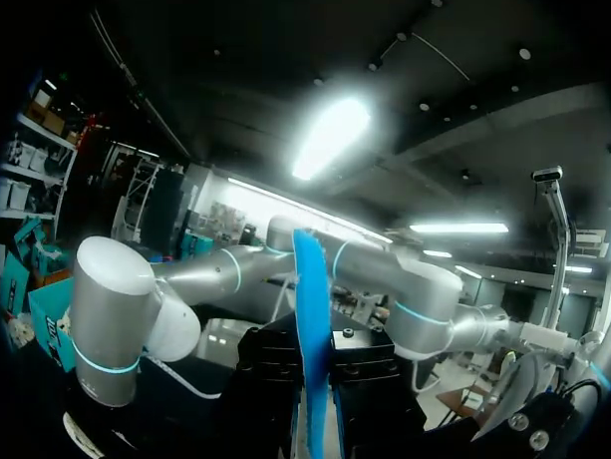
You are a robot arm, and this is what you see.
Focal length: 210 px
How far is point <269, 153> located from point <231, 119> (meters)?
About 1.367 meters
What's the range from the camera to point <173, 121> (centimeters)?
About 373.0 centimeters
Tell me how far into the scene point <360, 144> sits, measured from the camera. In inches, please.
About 123.7 inches
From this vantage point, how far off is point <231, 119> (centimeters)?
About 364.1 centimeters
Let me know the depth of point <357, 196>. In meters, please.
About 5.504 meters
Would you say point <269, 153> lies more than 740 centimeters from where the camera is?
No
